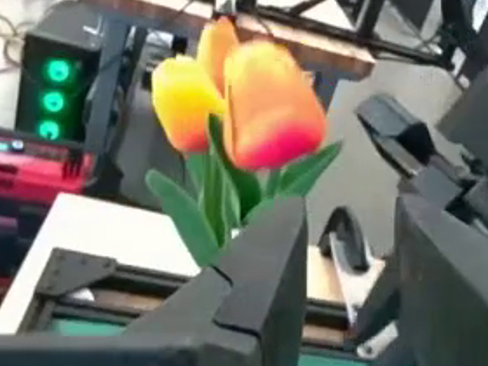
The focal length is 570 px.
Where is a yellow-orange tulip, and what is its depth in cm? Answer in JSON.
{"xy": [187, 96], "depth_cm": 24.3}
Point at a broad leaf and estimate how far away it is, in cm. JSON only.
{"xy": [180, 206], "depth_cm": 28.2}
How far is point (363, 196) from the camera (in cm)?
255.0
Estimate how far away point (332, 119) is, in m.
3.15
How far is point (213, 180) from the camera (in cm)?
28.4
